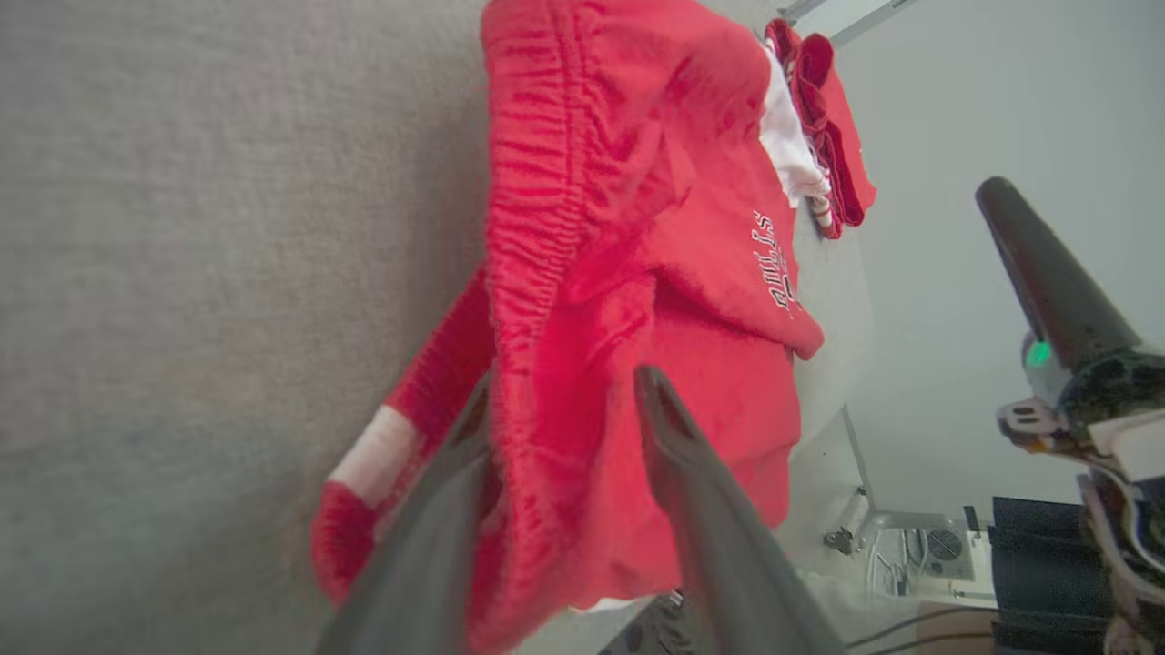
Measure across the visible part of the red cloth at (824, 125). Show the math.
True span ≈ 16.2 cm
Opposite edges: (797, 33), (855, 226)
Span in the image = √((855 - 797)² + (226 - 33)²) = 202 px
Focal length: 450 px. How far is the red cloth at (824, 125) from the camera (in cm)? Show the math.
Depth = focal length × true span / span in the image = 450 × 16.2 / 202 = 36.1 cm
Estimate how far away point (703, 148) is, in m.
0.20
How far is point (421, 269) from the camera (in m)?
0.12
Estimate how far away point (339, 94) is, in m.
0.12
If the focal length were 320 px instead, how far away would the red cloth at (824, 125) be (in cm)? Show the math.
Depth = focal length × true span / span in the image = 320 × 16.2 / 202 = 25.7 cm
